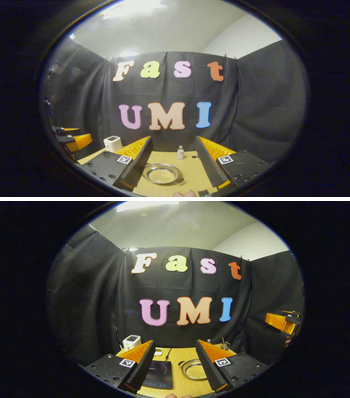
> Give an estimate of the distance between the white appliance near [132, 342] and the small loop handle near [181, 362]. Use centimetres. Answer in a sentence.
The actual distance between the white appliance near [132, 342] and the small loop handle near [181, 362] is close to 43 cm.
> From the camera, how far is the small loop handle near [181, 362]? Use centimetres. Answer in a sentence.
The scene depth at the small loop handle near [181, 362] is 47 cm.
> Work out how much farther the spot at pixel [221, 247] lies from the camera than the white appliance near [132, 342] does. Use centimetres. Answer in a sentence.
Depth-wise, the spot at pixel [221, 247] exceeds the white appliance near [132, 342] by 77 cm.
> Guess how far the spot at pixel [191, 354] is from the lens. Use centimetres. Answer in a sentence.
Seen from the camera, the spot at pixel [191, 354] lies at a depth of 66 cm.
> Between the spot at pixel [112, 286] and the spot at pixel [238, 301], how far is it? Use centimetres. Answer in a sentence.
A string stretched from the spot at pixel [238, 301] to the spot at pixel [112, 286] would measure 138 cm.
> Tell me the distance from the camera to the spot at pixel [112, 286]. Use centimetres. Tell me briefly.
The depth of the spot at pixel [112, 286] is 73 cm.
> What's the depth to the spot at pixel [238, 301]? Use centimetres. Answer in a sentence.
The estimated depth of the spot at pixel [238, 301] from the camera is 79 cm.
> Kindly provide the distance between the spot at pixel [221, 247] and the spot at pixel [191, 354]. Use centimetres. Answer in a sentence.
The direct distance between the spot at pixel [221, 247] and the spot at pixel [191, 354] works out to 221 cm.
